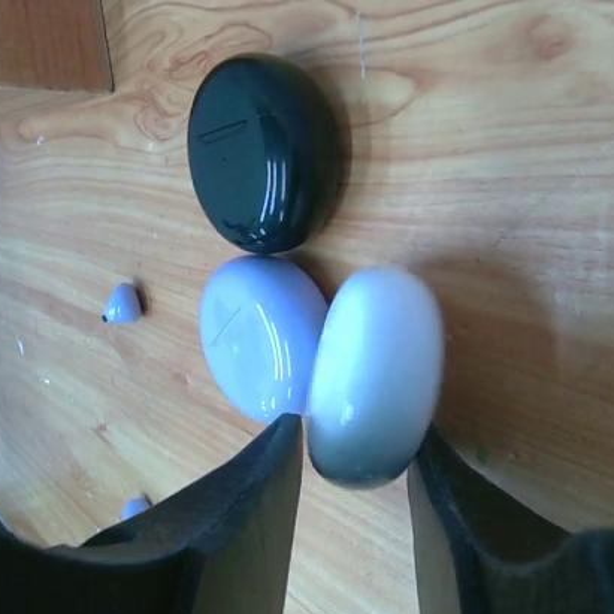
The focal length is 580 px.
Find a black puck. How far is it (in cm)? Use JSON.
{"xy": [266, 153], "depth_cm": 13.5}
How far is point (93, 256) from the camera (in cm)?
26.5
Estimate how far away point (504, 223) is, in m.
0.12
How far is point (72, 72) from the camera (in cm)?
20.3
